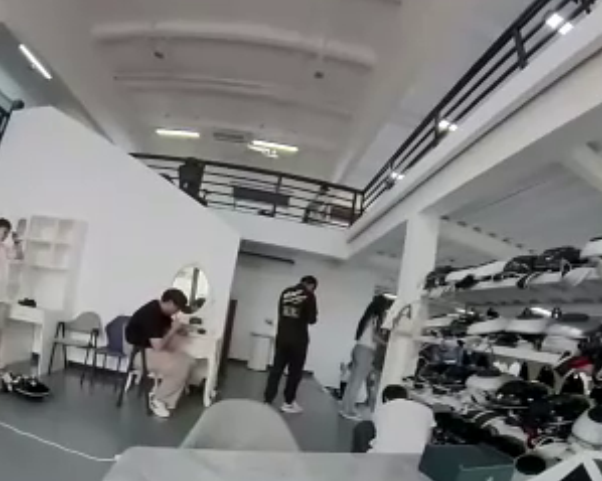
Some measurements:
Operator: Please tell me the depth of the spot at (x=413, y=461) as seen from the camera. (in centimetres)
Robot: The spot at (x=413, y=461) sits about 70.5 centimetres away.
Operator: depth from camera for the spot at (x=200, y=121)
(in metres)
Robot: Depth: 8.185 metres.
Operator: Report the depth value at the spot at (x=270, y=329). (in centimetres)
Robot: Around 533.0 centimetres.
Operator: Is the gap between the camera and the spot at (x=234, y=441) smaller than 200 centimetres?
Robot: Yep.
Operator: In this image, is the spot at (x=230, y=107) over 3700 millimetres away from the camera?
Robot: Yep.
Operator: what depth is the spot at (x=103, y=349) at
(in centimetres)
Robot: I'd estimate 289.8 centimetres.
